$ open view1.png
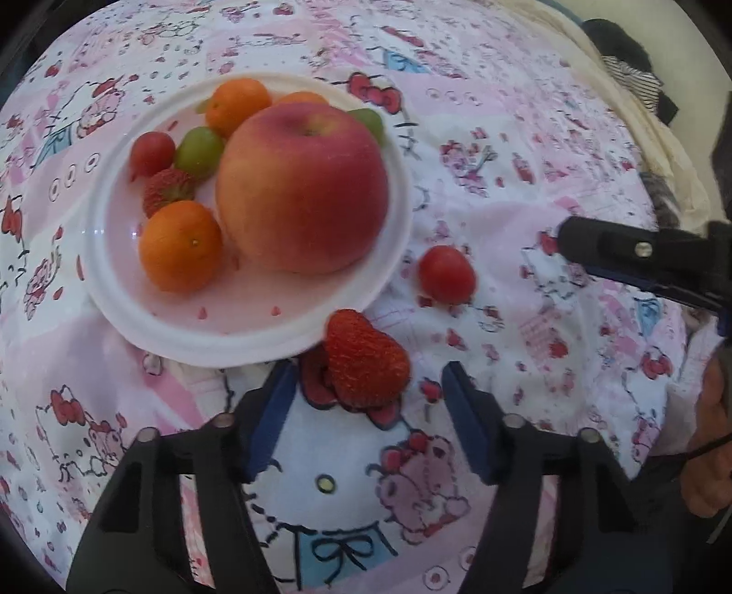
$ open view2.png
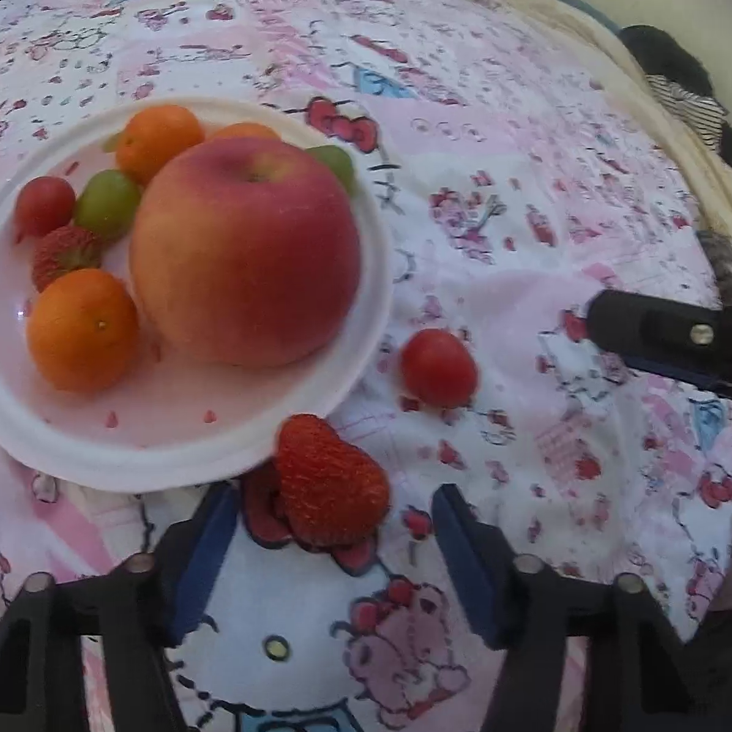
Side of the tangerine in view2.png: left.
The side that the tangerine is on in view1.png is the left.
